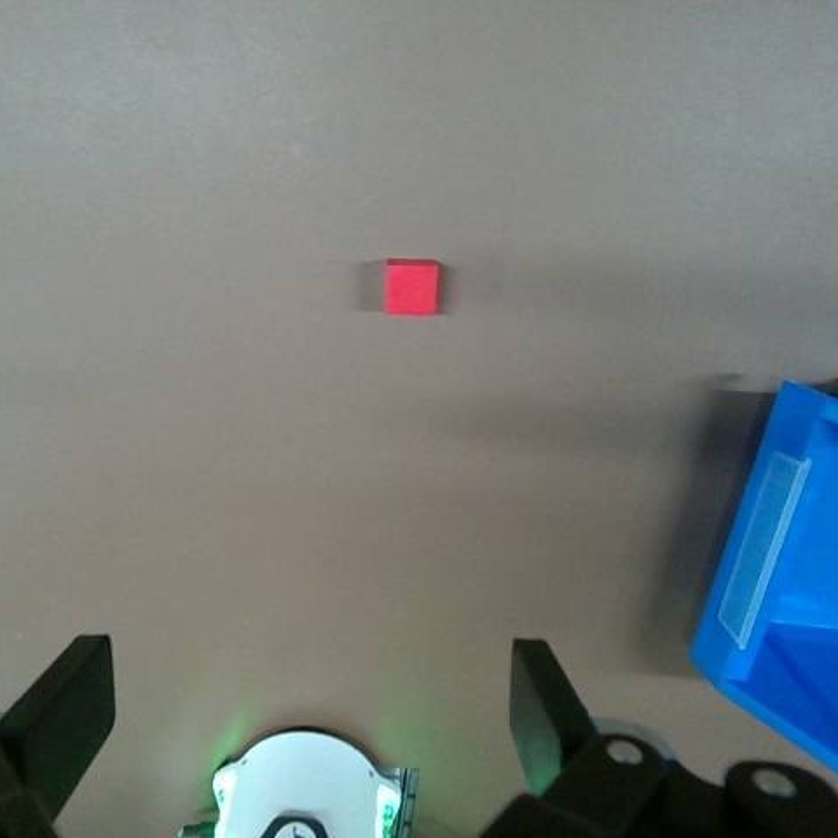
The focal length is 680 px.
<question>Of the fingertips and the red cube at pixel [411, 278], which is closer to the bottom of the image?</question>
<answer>The fingertips.</answer>
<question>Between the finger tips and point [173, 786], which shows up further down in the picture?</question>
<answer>Point [173, 786].</answer>
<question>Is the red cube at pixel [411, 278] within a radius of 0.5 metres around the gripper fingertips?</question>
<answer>Yes.</answer>
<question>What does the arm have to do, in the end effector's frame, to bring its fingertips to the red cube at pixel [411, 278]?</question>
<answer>0.048 metres right, then 0.138 metres up, then 0.325 metres forward.</answer>
